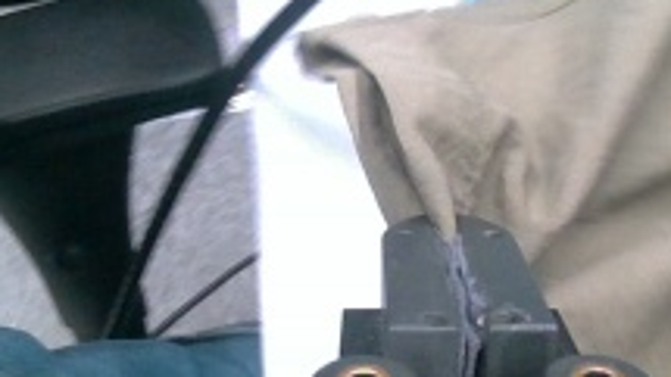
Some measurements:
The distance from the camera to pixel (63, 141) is 32.1 centimetres.
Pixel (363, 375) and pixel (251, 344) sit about 29.9 centimetres from each other.
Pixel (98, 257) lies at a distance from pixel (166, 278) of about 71.1 centimetres.
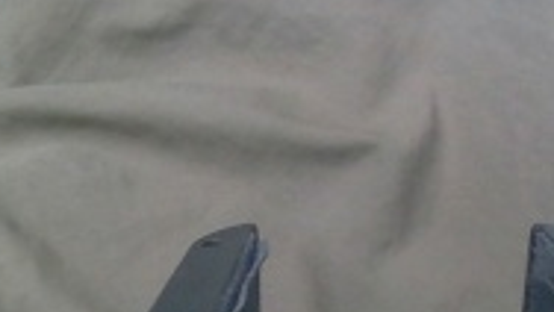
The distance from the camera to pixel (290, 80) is 20.9 centimetres.
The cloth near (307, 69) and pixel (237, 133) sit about 3.2 centimetres from each other.
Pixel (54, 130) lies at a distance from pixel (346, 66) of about 9.6 centimetres.
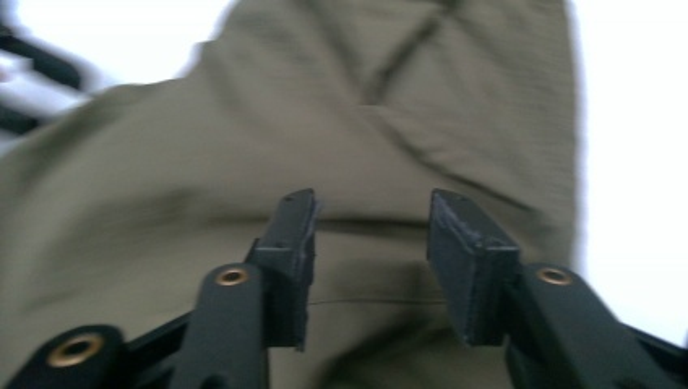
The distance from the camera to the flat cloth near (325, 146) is 19.0 centimetres.
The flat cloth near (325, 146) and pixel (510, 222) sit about 10.1 centimetres from each other.
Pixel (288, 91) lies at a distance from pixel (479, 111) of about 11.0 centimetres.
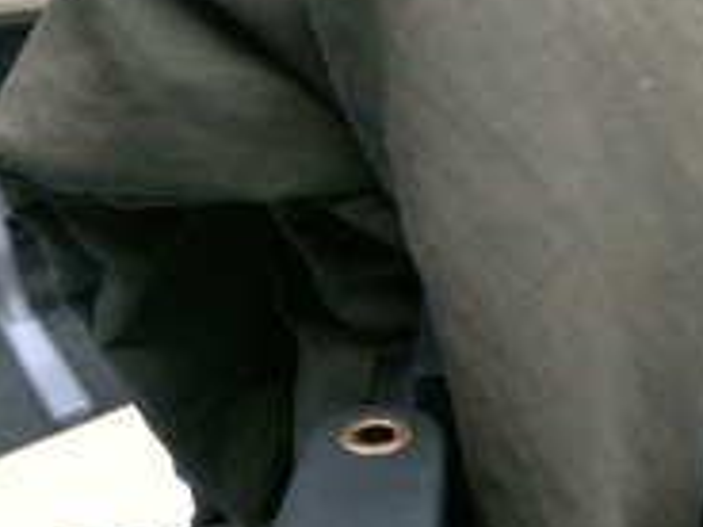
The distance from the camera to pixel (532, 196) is 7.4 centimetres.
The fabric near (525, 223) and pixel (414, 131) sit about 1.3 centimetres from each other.
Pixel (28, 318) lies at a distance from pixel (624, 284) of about 189.6 centimetres.
